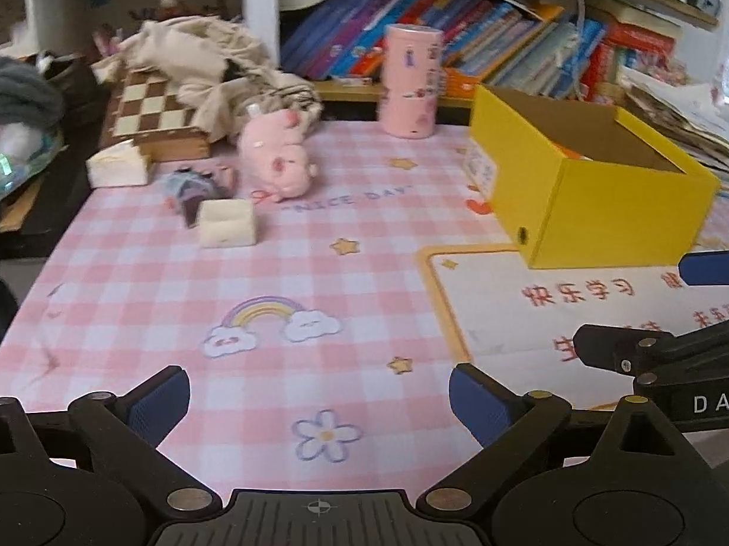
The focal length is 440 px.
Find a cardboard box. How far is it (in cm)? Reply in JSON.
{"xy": [581, 181], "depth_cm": 32.9}
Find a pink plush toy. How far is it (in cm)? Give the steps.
Position in the image: (272, 149)
Endpoints: (243, 164), (302, 142)
Apparent size = √((302 - 243)² + (164 - 142)²) = 63 px
Physical size ≈ 6.8 cm
Depth = focal length × physical size / apparent size = 440 × 6.8 / 63 = 47.5 cm
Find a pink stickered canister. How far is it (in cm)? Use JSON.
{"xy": [413, 48], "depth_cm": 54.2}
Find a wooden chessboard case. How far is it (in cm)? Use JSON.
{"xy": [147, 115], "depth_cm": 52.8}
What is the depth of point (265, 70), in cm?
57.1
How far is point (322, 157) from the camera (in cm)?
56.2
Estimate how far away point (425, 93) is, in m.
0.584
